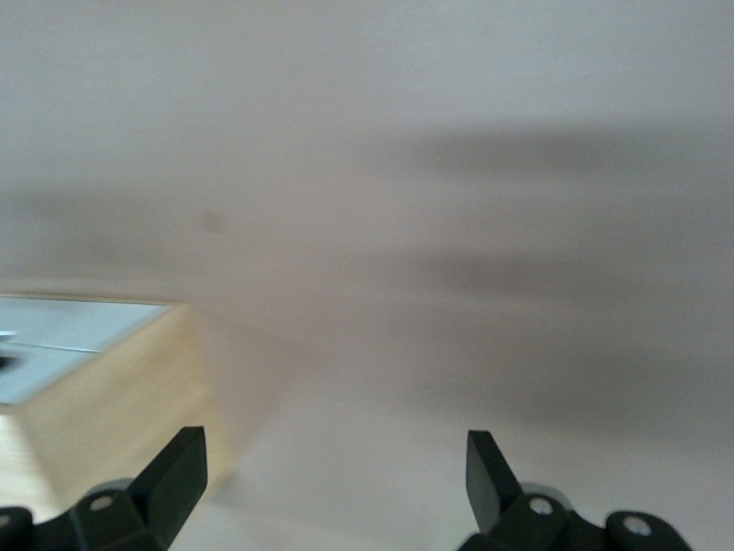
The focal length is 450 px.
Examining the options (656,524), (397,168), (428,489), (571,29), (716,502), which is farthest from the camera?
(428,489)

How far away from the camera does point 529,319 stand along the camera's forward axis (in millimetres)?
396

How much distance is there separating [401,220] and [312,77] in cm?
14.2

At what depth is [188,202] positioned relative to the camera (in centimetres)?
46.0

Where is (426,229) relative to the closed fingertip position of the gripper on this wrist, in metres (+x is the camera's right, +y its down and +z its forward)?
(0.060, -0.102, 0.228)

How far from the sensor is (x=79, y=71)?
1.443 ft

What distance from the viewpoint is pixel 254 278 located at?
473mm

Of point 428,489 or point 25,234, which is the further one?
point 25,234

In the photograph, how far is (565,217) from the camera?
0.353 m

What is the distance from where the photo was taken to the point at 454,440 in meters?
0.476

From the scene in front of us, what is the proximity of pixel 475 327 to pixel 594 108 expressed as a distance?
20.5cm

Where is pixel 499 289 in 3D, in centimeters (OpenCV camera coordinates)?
(11.5, 1.1, 39.4)

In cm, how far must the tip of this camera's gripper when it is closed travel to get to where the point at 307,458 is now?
43.5

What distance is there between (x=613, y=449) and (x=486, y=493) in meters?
0.374

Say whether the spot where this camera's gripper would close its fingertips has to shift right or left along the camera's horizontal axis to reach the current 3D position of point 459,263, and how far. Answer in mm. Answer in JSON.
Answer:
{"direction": "right", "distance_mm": 90}

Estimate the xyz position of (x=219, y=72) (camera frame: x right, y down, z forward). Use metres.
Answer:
(-0.135, -0.183, 0.394)

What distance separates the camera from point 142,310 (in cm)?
50.9

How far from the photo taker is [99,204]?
501 millimetres

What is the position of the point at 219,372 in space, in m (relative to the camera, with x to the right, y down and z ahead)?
(-0.186, 0.117, 0.546)

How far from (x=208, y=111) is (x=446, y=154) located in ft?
0.744

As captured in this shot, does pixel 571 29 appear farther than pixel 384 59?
No

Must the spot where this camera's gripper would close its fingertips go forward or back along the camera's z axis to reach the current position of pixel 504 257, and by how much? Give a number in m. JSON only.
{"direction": "forward", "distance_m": 0.217}

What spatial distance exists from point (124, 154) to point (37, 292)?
0.922 feet

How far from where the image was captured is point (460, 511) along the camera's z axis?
1.688 feet

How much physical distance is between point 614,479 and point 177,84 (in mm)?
567

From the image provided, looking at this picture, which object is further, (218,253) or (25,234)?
(25,234)

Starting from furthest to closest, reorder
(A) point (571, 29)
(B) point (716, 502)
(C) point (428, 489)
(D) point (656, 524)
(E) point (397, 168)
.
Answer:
(C) point (428, 489)
(B) point (716, 502)
(E) point (397, 168)
(A) point (571, 29)
(D) point (656, 524)
